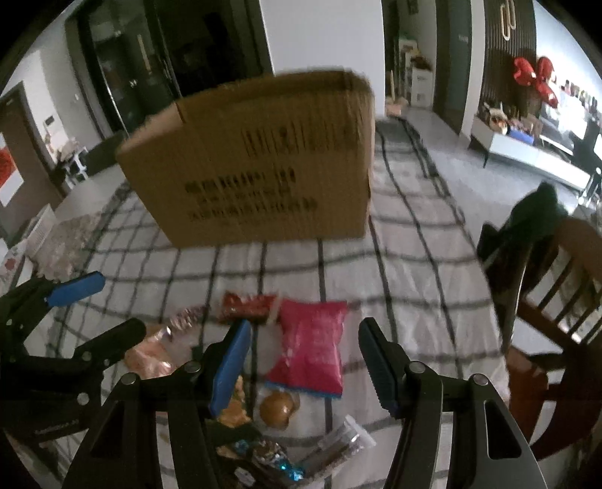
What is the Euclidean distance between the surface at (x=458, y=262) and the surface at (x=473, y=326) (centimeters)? 7.2 cm
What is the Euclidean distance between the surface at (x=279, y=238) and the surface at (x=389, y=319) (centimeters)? 13.8 cm
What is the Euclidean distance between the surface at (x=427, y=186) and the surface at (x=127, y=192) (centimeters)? 61.1 cm
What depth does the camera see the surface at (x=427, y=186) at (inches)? 11.1 in
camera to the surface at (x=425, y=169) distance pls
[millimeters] 306 mm
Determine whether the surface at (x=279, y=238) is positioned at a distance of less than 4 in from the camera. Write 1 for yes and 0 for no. 0
